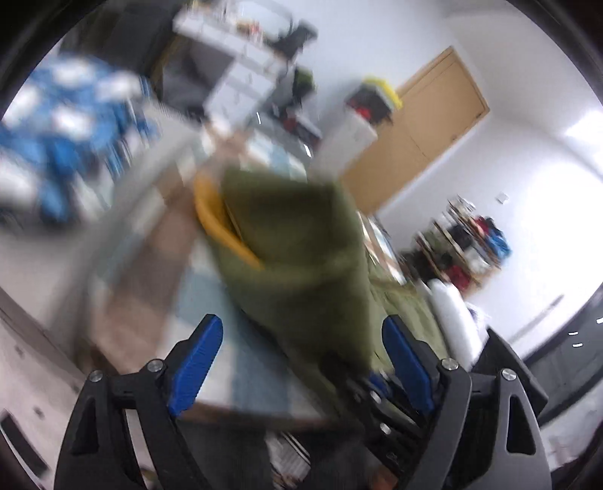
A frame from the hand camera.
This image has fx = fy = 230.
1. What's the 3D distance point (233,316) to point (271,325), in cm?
4.2 centimeters
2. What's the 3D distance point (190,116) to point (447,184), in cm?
232.7 centimeters
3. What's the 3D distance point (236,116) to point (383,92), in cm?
104.3 centimeters
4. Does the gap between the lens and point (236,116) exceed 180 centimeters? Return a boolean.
false
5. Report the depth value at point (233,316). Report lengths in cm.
20.5 centimeters
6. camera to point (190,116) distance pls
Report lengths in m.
1.237 meters
